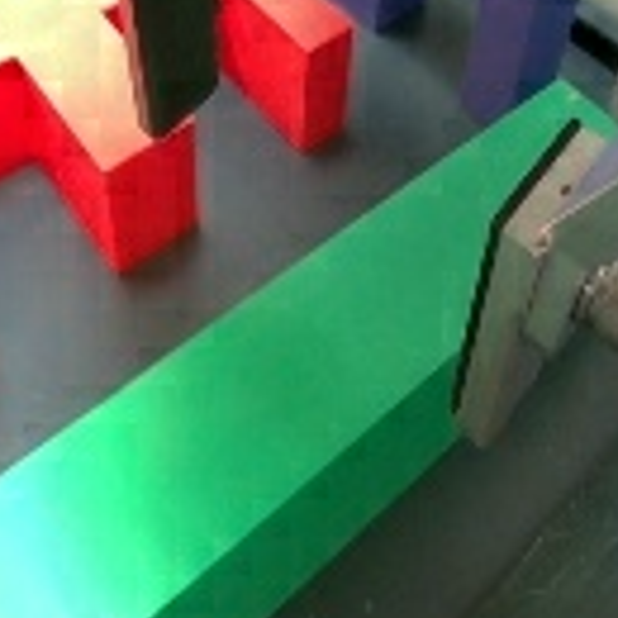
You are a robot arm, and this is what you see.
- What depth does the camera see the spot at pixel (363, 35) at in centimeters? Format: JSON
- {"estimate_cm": 29.8}
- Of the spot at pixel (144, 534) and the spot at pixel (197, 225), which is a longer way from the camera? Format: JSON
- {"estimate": "spot at pixel (197, 225)"}
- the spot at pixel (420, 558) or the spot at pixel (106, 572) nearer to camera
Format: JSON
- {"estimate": "spot at pixel (106, 572)"}
